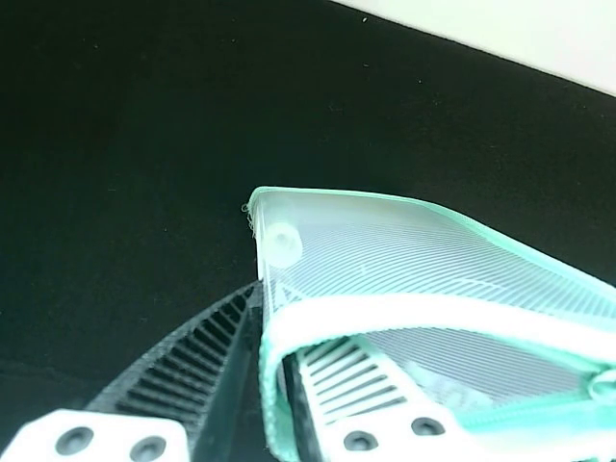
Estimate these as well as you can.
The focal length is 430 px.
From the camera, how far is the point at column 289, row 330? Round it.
roughly 4 inches
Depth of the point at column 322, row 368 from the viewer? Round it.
roughly 4 inches
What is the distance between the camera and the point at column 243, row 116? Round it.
roughly 11 inches
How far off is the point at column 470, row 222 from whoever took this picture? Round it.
roughly 11 inches
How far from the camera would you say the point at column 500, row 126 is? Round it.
roughly 12 inches
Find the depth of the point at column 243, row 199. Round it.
roughly 11 inches
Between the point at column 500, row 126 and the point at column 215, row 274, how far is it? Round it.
roughly 9 inches
